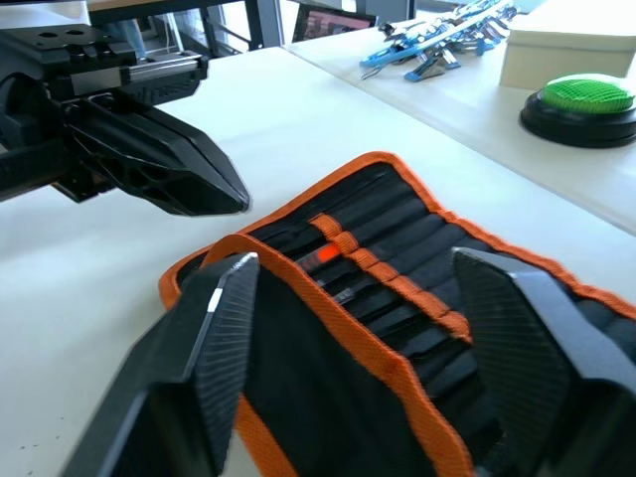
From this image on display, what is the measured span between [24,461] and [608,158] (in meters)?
0.408

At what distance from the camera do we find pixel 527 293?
7.0 cm

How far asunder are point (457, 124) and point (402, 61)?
0.636 ft

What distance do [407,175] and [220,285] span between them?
19.8 centimetres

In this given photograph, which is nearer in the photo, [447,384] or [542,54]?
[447,384]

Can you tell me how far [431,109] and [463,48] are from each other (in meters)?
0.196

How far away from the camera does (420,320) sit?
0.596 feet

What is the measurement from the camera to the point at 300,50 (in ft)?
2.078

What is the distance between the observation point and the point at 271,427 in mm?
152

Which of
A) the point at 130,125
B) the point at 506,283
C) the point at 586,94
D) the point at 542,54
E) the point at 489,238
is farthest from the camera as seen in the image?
the point at 542,54

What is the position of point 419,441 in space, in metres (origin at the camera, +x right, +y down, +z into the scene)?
(0.037, 0.074, 0.139)

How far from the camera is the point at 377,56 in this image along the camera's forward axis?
48.8 cm

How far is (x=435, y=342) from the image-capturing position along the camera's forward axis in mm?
171

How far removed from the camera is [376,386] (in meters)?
0.155

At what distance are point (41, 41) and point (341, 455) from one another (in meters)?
0.183

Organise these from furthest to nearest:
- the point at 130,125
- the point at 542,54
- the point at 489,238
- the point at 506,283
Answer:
the point at 542,54 → the point at 489,238 → the point at 130,125 → the point at 506,283

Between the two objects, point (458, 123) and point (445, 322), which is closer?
point (445, 322)

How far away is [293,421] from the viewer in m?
0.152

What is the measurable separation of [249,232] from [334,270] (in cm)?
5.9

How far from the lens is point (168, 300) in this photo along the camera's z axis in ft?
0.664

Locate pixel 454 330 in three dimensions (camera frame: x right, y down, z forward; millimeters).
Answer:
(61, 42, 173)

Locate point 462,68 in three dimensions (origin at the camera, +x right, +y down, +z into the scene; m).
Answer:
(0.185, -0.216, 0.493)

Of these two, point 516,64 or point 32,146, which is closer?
point 32,146
